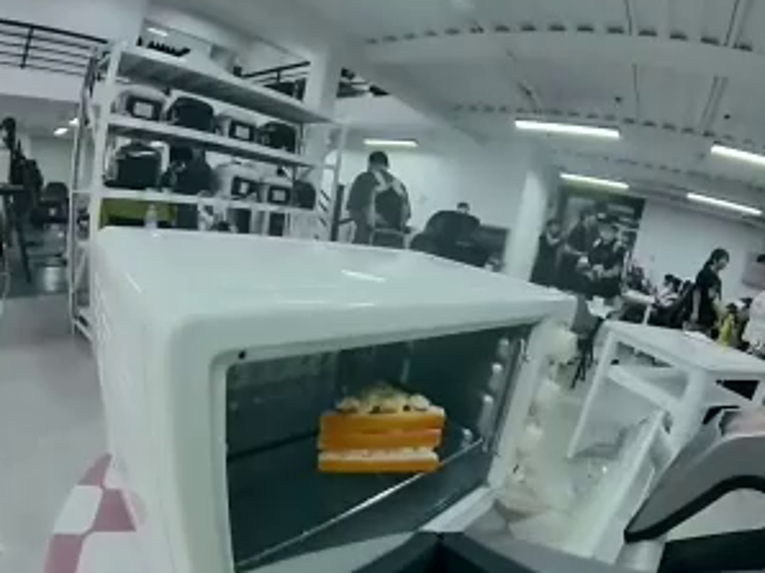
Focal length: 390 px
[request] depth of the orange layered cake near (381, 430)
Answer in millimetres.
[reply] 328 millimetres
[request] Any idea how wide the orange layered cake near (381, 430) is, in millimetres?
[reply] 75 millimetres
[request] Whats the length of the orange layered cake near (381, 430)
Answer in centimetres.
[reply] 10.9 centimetres
